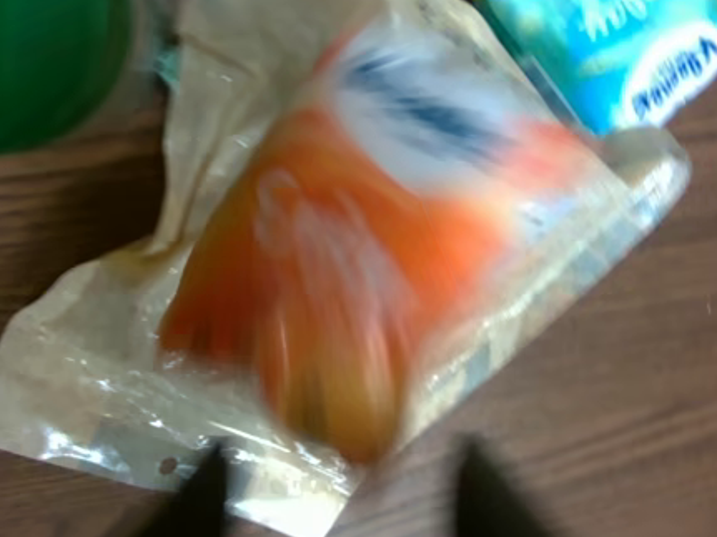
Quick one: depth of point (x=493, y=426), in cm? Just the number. 25.0
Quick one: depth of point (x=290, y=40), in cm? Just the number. 17.6
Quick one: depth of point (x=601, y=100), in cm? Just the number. 17.8
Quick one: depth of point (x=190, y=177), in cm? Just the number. 18.9
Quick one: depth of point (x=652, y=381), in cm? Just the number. 25.7
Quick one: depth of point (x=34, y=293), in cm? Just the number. 19.4
